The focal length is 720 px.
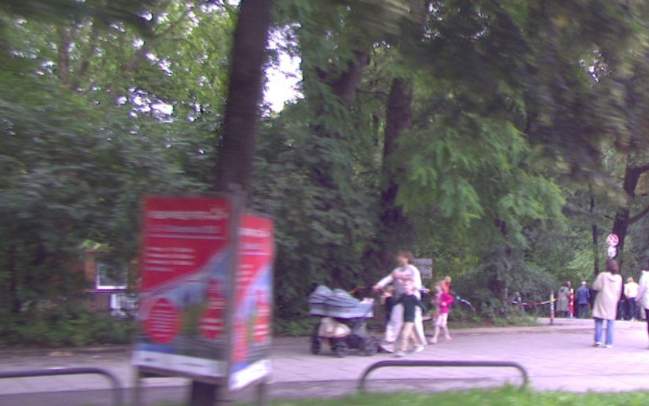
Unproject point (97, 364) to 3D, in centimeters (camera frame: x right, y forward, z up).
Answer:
(-184, 635, -130)

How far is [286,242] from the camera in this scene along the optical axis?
12158 millimetres

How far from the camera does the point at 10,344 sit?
11.3m

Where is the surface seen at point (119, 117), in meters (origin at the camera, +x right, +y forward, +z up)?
(-3.33, 13.21, 1.33)

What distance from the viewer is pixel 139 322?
565cm

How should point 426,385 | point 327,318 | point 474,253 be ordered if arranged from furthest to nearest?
point 474,253
point 327,318
point 426,385

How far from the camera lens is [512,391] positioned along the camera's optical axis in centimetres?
691

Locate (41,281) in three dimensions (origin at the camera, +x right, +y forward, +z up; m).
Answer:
(-4.02, 11.40, -1.14)

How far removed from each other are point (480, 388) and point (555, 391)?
0.73 meters

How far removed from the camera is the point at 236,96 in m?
5.55

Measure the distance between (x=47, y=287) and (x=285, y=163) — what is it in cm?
400

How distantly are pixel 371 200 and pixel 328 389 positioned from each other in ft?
19.2

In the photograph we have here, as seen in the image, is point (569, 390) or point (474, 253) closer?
point (569, 390)

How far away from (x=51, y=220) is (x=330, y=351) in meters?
4.30

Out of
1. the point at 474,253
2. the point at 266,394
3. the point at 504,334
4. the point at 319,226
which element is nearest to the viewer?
the point at 266,394

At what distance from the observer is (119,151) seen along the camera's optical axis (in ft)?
39.5

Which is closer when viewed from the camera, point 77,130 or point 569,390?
point 569,390

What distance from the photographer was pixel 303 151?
12830 millimetres

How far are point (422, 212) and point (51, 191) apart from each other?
6712mm

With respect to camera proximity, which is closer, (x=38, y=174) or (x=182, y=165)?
(x=38, y=174)

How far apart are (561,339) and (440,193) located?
395 centimetres

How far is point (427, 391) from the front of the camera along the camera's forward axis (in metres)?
6.96

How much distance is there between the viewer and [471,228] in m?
13.7
